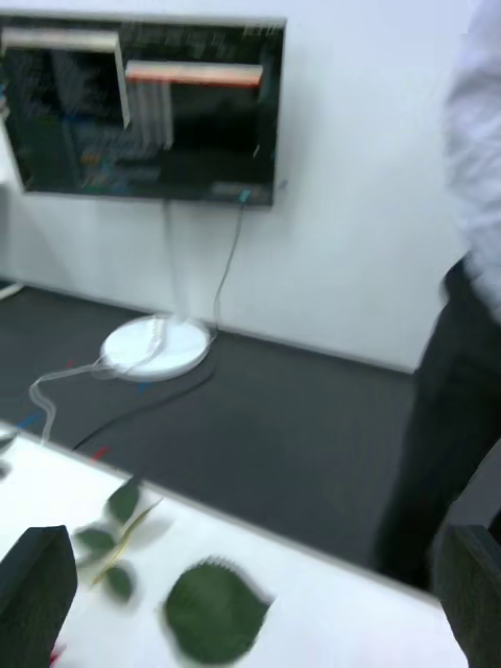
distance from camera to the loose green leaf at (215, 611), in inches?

Around 15.2 in

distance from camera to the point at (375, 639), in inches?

Around 15.2 in

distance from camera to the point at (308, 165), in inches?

Around 64.9 in

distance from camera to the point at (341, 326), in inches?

Around 77.9 in

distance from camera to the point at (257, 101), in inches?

Around 58.0 in

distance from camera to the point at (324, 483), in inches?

Around 54.9 in

